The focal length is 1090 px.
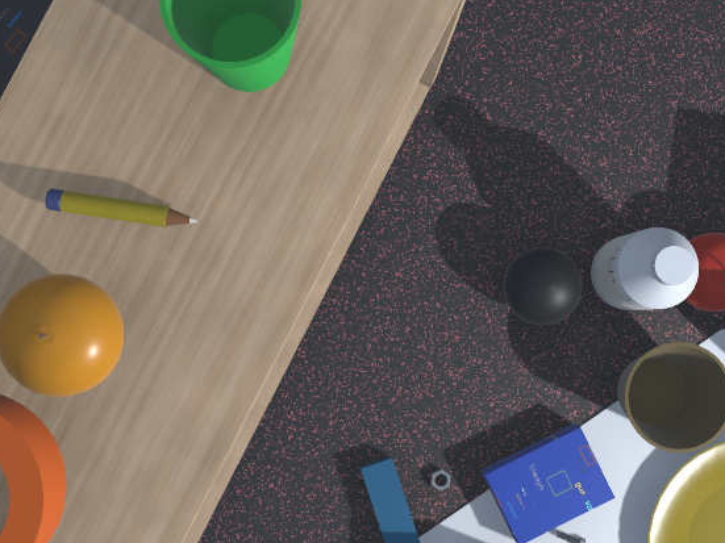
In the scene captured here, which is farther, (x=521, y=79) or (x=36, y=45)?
(x=521, y=79)

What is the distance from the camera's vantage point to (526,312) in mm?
908

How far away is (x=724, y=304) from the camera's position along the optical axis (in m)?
0.912

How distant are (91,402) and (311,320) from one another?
0.335 meters

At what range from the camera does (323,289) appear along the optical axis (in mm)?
943

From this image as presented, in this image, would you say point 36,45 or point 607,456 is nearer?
point 36,45

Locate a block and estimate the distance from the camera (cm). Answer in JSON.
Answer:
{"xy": [391, 506], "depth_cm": 93.2}

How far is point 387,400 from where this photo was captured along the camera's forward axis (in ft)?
3.132

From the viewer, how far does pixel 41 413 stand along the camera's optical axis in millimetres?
632

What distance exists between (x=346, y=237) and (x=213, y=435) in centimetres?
34.4

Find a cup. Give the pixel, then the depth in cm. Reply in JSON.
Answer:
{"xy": [233, 20], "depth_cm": 63.9}

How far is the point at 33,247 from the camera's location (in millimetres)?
636

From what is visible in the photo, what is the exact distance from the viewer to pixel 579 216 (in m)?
0.965

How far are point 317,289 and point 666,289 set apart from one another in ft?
0.958

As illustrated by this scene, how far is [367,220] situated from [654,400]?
0.977ft

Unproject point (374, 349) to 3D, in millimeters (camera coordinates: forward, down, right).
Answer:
(956, 68, 10)

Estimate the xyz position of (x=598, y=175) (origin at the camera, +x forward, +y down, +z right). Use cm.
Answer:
(96.6, -8.5, 20.9)

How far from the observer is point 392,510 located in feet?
3.057
